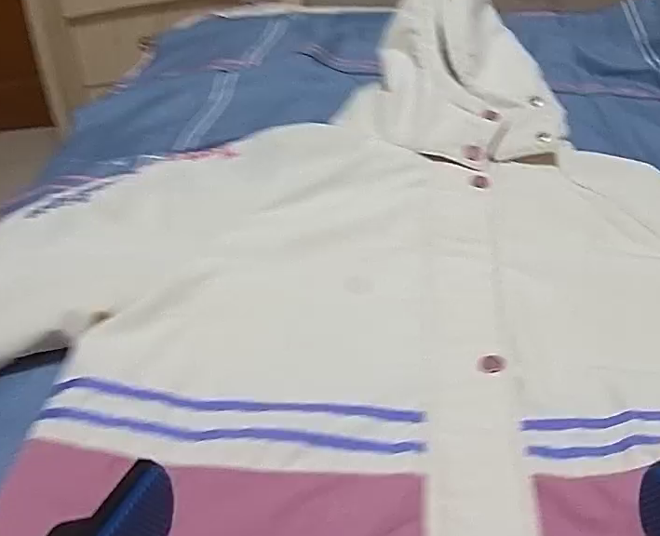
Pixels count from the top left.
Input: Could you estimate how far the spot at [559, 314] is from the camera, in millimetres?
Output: About 361 mm.
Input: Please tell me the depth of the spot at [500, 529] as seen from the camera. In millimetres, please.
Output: About 248 mm.
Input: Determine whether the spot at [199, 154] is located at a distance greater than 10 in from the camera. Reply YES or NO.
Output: YES.
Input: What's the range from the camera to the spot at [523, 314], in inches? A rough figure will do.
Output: About 14 in.
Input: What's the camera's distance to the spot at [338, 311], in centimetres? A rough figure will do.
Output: About 37 cm.
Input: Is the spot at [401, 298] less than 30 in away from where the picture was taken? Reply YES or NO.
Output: YES.
